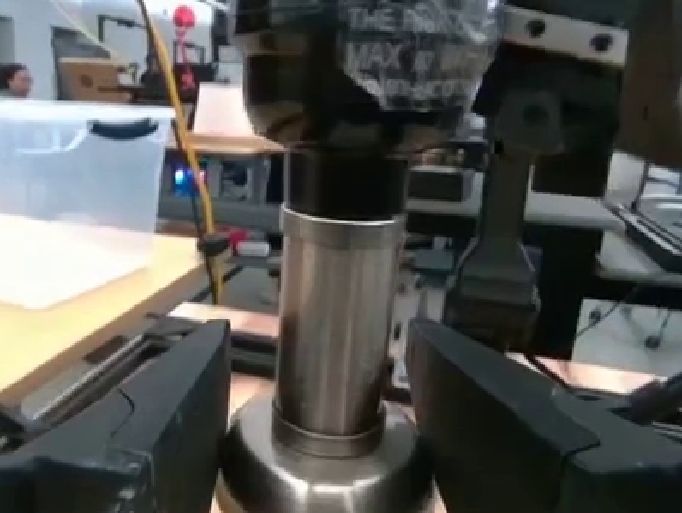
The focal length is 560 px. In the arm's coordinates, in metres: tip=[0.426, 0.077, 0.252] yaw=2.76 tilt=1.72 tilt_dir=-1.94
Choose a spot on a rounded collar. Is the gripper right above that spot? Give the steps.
Rounded collar: pixel (321, 470)
Where the gripper would land: below the image
Offset right in the image ≈ -0.002 m
Offset up in the image ≈ -0.027 m (measured in the arm's xy plane; from this camera angle, the point appears above the landing spot)
Image right, in the arm's axes = (cos(yaw), sin(yaw)) = (cos(2.76), sin(2.76)) = (-0.928, 0.372)
Image up, in the arm's axes = (-sin(yaw), cos(yaw)) = (-0.372, -0.928)
Move = offset right * image right + offset up * image up = -0.002 * (-0.928, 0.372) + (-0.027) * (-0.372, -0.928) = (0.012, 0.024) m
Goal = tip + move = (0.426, 0.077) + (0.012, 0.024) = (0.438, 0.101) m
Length of the move = sqrt(0.012^2 + 0.024^2) = 0.027 m
Lined up (within 0.02 m)? 0.027 >= 0.02, so no
